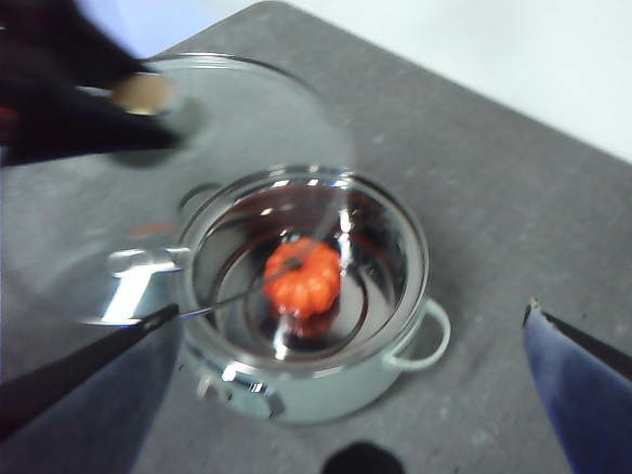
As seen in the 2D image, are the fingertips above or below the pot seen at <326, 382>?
Above

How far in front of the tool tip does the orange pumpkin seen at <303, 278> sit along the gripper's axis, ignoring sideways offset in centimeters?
29.9 cm

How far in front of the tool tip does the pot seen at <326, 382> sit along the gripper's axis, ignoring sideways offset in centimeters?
20.9 cm

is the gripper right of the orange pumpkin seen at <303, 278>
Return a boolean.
True

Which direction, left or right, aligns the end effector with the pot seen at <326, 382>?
Left

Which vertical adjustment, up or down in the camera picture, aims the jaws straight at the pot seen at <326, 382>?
Down

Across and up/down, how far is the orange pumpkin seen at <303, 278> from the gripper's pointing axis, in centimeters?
Left: 4.8 cm, down: 14.5 cm

